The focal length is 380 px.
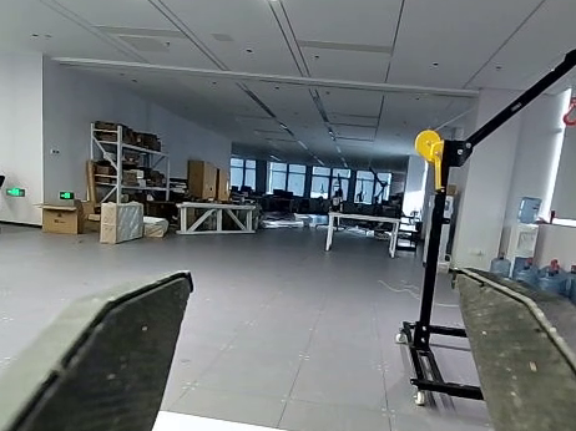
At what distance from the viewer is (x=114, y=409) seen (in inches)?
2.56

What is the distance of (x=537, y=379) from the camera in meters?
0.06

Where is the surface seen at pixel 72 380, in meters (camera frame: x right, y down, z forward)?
(-0.032, 0.025, 0.057)

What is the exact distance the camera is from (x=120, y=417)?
6.6 centimetres

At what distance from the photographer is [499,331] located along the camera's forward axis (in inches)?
2.90

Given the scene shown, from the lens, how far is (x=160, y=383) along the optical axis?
0.265 feet

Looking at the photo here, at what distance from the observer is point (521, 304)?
0.222 feet

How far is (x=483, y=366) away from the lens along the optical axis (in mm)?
79

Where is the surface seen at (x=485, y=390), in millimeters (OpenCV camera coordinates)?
(44, 39, 78)

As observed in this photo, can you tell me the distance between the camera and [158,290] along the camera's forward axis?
8.3 centimetres

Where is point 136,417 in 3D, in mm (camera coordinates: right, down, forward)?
(-29, 39, 71)

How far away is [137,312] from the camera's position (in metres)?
0.07
